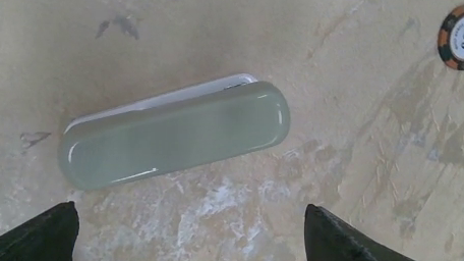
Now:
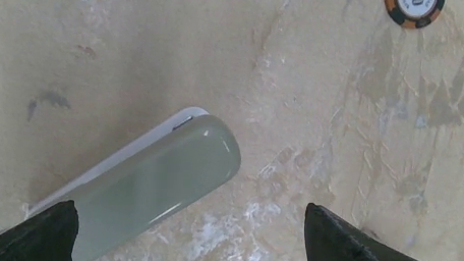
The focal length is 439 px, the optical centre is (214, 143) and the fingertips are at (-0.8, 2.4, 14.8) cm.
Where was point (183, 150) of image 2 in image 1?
[242, 106]
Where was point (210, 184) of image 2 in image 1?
[247, 145]
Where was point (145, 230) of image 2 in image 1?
[166, 174]
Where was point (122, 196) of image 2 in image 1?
[163, 134]
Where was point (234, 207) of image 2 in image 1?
[251, 178]
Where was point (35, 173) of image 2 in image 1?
[85, 89]
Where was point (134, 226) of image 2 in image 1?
[159, 167]
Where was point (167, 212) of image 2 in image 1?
[194, 163]
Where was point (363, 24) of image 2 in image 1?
[414, 51]
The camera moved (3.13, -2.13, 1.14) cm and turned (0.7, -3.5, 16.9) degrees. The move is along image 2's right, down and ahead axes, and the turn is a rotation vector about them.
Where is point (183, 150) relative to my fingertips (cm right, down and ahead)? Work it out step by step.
Match in image 1: (242, 106)
Lens distortion: small
Corrected for the turn = (242, 106) rotated by (-0.7, 3.5, -16.9) degrees = (257, 101)
Disparity in x = 257 - 183 = 74 px
Pixels from centre = 257 - 214 = 43 px
Depth = (focal length × move right - pixels from centre × move ahead) / disparity = (439 × 3.13 - 43 × 1.14) / 74 = (1374.07 - 49.02) / 74 = 1325.05 / 74 = 17.9 cm
Right of the camera = (x - centre x) × depth / focal length = (183 - 214) × 17.9 / 439 = -1.3 cm
Down from the camera = (y - centre y) × depth / focal length = (150 - 143) × 17.9 / 439 = 0.3 cm
From the fingertips = (right, down, depth) - fingertips = (-1.3, 0.3, 17.9) - (-0.8, 2.4, 14.8) = (-0.5, -2.1, 3.1) cm
Between the fingers? no
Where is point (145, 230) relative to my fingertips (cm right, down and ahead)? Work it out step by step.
Match in image 1: (166, 174)
Lens distortion: small
Corrected for the turn = (166, 174) rotated by (-0.7, 3.5, -16.9) degrees = (204, 188)
Disparity in x = 204 - 145 = 59 px
Pixels from centre = 204 - 214 = -10 px
Depth = (focal length × move right - pixels from centre × move ahead) / disparity = (439 × 3.13 - (-10) × 1.14) / 59 = (1374.07 - (-11.4)) / 59 = 1385.47 / 59 = 23.5 cm
Right of the camera = (x - centre x) × depth / focal length = (145 - 214) × 23.5 / 439 = -3.7 cm
Down from the camera = (y - centre y) × depth / focal length = (230 - 143) × 23.5 / 439 = 4.7 cm
From the fingertips = (right, down, depth) - fingertips = (-3.7, 4.7, 23.5) - (-0.8, 2.4, 14.8) = (-2.9, 2.3, 8.7) cm
Between the fingers? no
